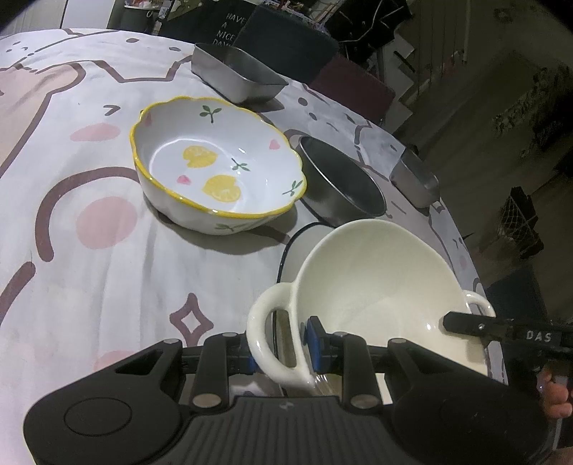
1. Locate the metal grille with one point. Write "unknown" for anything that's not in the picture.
unknown
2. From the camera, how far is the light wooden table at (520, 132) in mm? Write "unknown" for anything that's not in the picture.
unknown
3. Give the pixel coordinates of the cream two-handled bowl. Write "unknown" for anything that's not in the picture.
(376, 286)
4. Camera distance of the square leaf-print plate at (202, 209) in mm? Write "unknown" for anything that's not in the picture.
unknown
